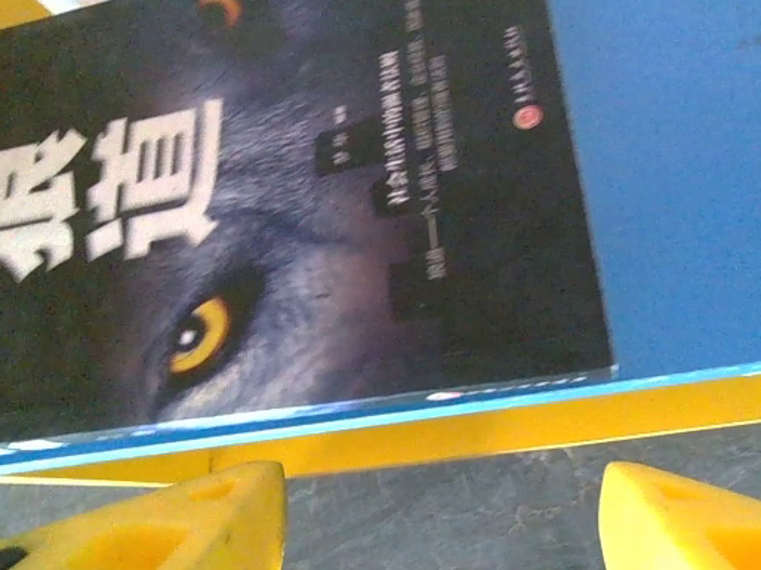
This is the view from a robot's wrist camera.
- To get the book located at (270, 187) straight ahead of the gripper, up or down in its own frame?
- It's up in the gripper's frame.
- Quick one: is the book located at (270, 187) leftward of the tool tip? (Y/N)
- Y
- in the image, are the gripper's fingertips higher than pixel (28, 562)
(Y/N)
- Y.
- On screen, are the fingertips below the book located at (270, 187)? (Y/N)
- Y.
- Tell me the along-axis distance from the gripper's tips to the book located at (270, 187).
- The book located at (270, 187): 8.3 centimetres.
